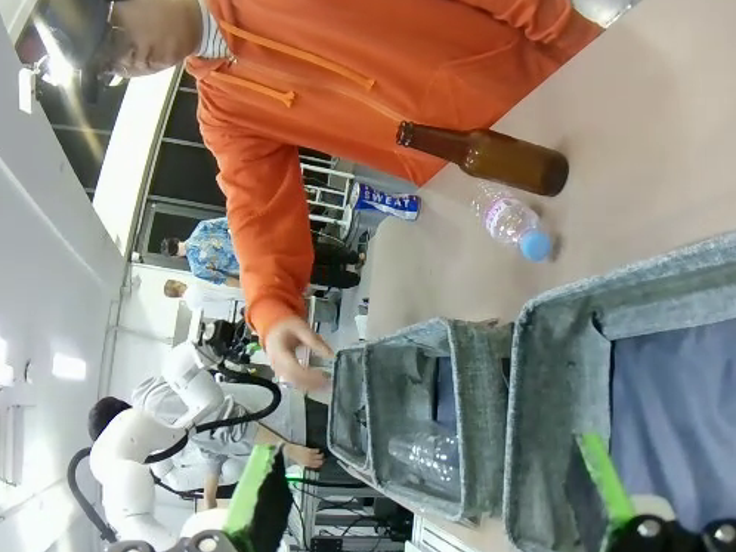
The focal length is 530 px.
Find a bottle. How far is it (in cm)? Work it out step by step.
Pixel: (497, 157)
Opposite edges: (399, 131), (566, 176)
Size in the image = sqrt((566 - 399)^2 + (176 - 131)^2) = 173 px
Real size: about 19.1 cm
Distance = focal length * real size / size in the image = 530 * 19.1 / 173 = 58.5 cm
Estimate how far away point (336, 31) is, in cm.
71.7
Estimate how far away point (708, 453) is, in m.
0.337
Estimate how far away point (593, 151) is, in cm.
53.1
